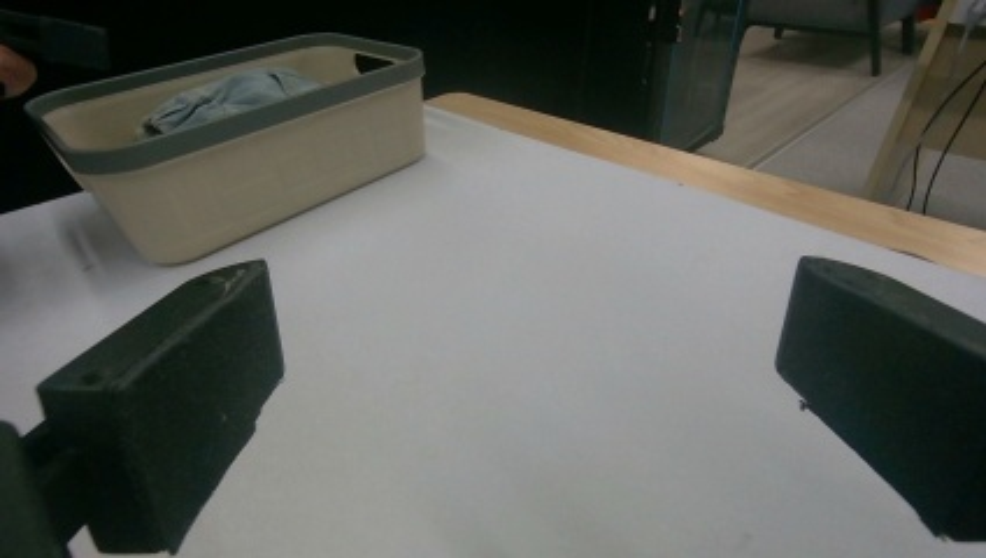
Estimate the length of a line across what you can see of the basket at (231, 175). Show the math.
Physical size ~ 24.7 cm
Opposite edges: (79, 185), (422, 108)
Size in the image = sqrt((422 - 79)**2 + (185 - 108)**2) = 352 px
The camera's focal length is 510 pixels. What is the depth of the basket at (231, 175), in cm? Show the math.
Distance = focal length * physical size / size in the image = 510 * 24.7 / 352 = 35.8 cm
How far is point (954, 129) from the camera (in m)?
1.125
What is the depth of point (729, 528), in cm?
18.6
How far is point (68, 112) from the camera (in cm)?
40.6
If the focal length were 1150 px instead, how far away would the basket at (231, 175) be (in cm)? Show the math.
Distance = focal length * physical size / size in the image = 1150 * 24.7 / 352 = 80.7 cm
